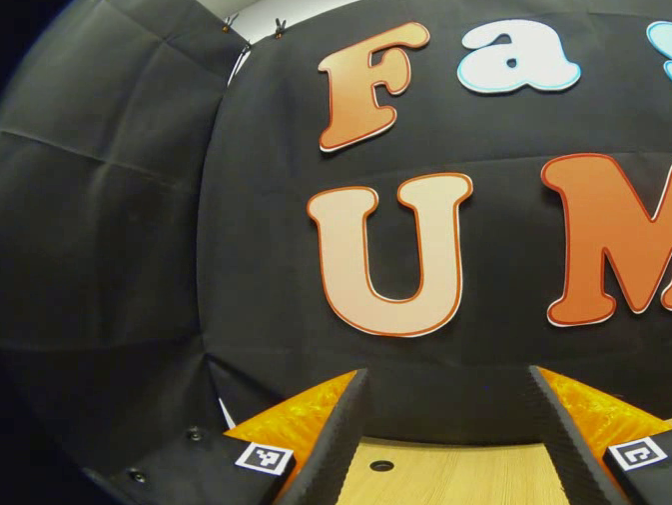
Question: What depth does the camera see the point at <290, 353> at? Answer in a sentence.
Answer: Relative to the camera, the point at <290, 353> sits at a depth of 64.6 cm.

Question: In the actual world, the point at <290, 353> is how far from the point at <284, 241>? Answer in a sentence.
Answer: A straight line from the point at <290, 353> to the point at <284, 241> would be 26.5 cm long.

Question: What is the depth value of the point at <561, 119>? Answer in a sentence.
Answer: The depth of the point at <561, 119> is 41.3 cm.

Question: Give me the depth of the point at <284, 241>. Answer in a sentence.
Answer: The point at <284, 241> appears at a camera distance of 68.4 cm.

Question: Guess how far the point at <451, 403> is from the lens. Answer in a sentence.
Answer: The camera sees the point at <451, 403> at a depth of 49.9 cm.

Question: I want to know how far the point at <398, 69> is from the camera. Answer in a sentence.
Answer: Along the camera's viewing axis, the point at <398, 69> is 60.0 cm out.

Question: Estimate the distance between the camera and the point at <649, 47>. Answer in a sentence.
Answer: The point at <649, 47> appears at a camera distance of 28.2 cm.

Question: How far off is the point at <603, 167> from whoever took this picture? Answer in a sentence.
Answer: The point at <603, 167> sits 36.8 cm from the camera.

